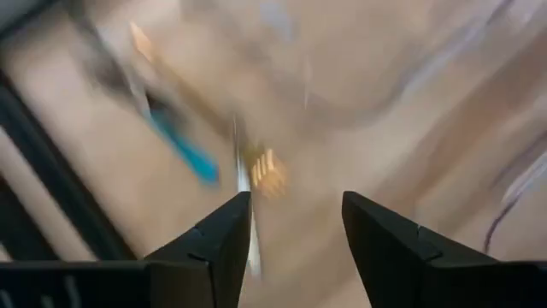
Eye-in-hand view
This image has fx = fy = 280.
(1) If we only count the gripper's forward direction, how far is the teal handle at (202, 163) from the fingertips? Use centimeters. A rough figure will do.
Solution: 14 centimeters
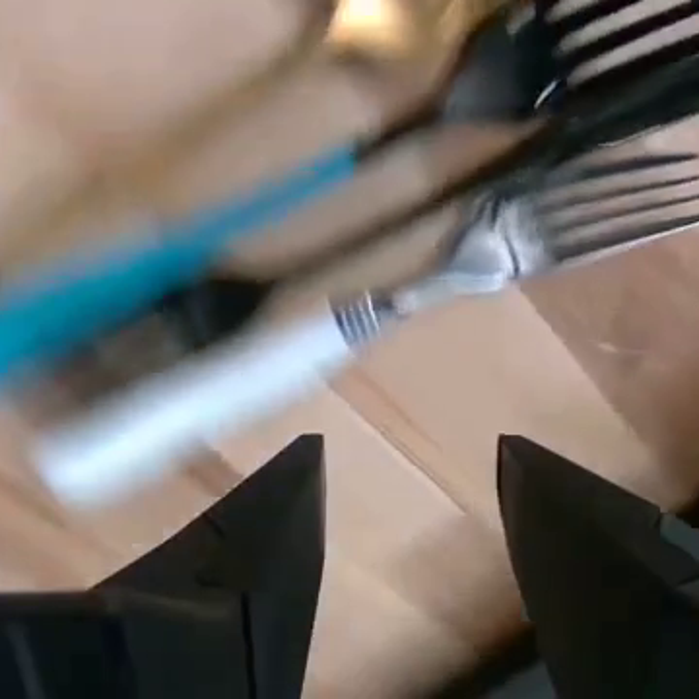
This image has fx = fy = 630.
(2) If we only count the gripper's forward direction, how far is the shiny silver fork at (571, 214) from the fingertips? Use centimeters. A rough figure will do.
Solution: 7 centimeters
